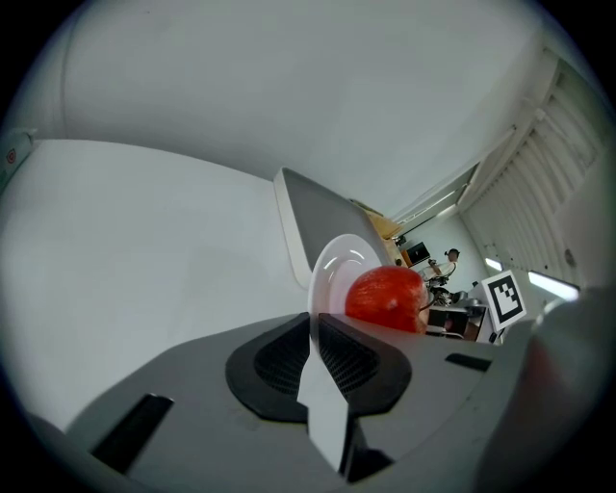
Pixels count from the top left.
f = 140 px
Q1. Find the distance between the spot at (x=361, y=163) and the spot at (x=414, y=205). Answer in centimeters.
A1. About 104.9 centimeters apart.

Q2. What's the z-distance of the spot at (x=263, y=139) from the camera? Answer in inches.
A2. Estimated at 12.4 inches.

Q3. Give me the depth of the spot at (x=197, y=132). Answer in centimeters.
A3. Looks like 22.6 centimeters.

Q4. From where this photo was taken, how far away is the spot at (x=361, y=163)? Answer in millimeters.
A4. 527 millimeters or so.

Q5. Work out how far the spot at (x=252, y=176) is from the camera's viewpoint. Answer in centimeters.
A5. Looks like 26.5 centimeters.

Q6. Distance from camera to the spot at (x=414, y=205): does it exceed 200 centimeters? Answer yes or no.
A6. no

